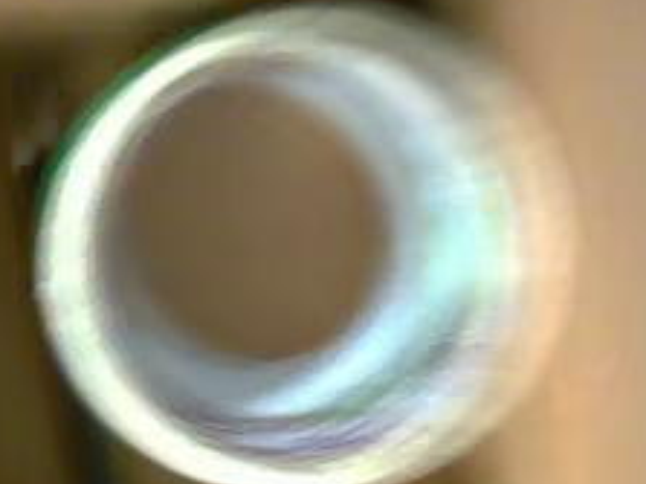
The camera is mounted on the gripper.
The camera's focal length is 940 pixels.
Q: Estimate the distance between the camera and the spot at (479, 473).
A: approximately 0.269 m
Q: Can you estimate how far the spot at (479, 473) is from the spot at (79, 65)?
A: approximately 0.157 m
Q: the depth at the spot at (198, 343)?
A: approximately 0.255 m
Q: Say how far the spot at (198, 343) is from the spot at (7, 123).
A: approximately 0.075 m
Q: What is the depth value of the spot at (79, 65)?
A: approximately 0.243 m
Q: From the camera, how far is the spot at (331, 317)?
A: approximately 0.258 m
